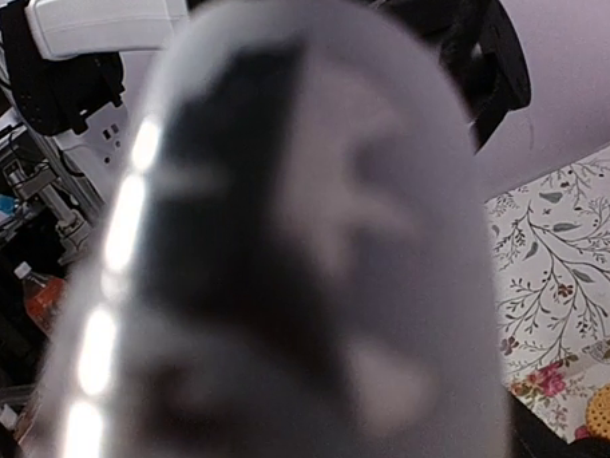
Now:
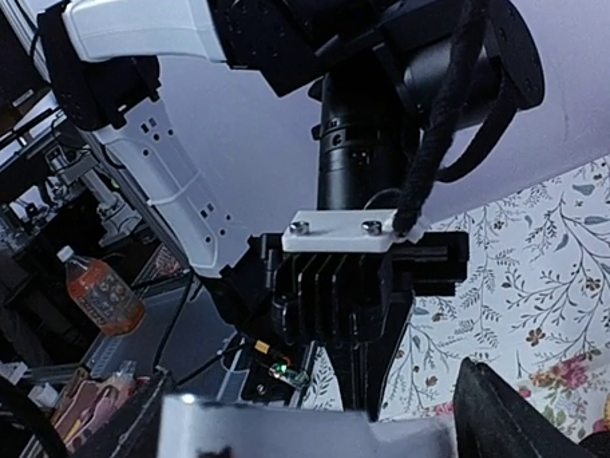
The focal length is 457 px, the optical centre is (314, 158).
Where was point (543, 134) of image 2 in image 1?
[508, 144]
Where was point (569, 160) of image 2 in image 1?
[535, 169]
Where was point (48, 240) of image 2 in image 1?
[7, 258]
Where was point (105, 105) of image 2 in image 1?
[66, 108]
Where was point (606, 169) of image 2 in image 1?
[573, 176]
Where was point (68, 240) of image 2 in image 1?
[26, 257]
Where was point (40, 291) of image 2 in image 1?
[0, 312]
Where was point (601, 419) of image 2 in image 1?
[583, 426]
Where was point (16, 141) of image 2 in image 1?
out of view
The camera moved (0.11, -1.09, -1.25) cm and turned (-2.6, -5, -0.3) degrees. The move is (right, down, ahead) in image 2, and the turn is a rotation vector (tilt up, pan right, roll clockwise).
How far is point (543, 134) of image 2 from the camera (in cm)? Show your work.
Match in image 1: (508, 144)
Lens distortion: too large to triangulate
Depth ~ 57.9 cm
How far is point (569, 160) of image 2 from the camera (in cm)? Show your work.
Match in image 1: (535, 169)
Lens distortion: too large to triangulate
Depth ~ 58.6 cm
